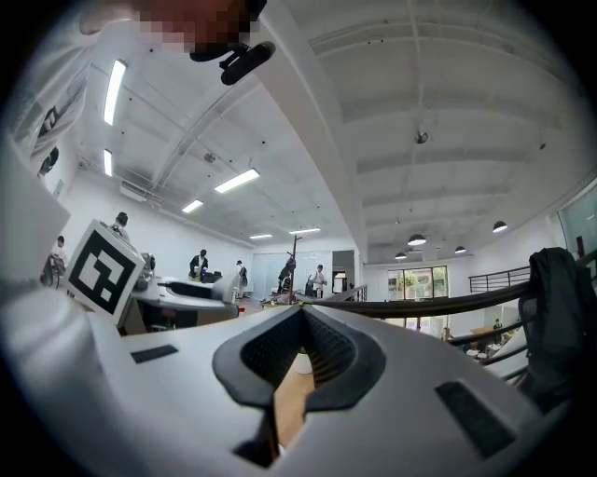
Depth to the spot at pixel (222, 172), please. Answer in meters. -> 3.433m.
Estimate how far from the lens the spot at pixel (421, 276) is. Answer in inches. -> 211.7in.
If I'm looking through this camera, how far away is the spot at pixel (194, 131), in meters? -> 1.927m.
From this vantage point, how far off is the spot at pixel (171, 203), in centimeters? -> 435.1cm.
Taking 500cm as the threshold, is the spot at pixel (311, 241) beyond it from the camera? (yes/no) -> Yes.
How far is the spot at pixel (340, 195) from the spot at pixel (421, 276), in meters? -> 6.714m.
